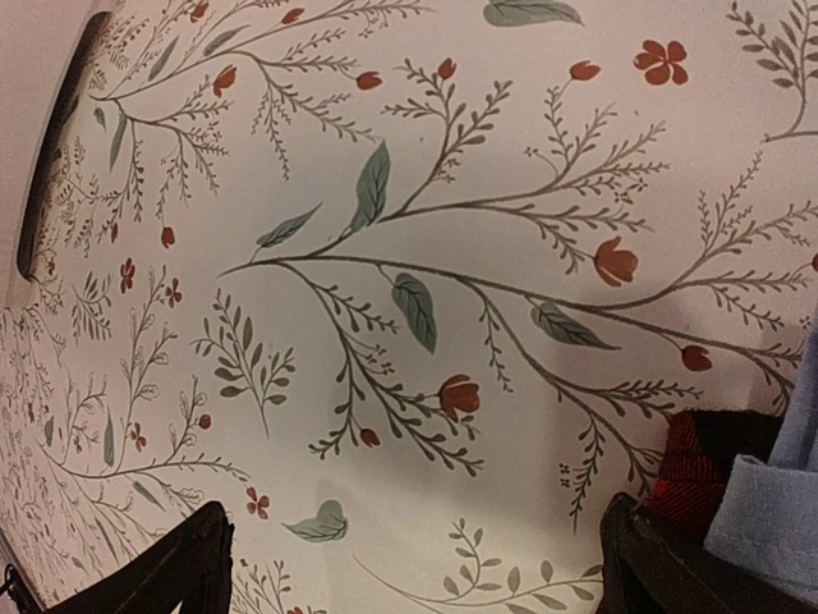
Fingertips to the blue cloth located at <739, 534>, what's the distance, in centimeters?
6.9cm
